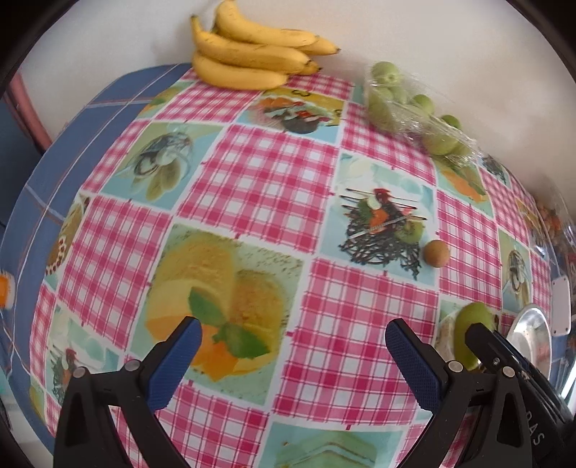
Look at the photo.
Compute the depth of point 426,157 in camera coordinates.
Depth: 9.1 in.

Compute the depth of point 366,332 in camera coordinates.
Depth: 6.1 in.

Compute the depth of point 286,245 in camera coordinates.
Depth: 6.8 in.

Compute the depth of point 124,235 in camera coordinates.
Depth: 6.3 in.

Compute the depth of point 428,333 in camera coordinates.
Depth: 6.2 in.

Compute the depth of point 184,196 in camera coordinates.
Depth: 7.0 in.

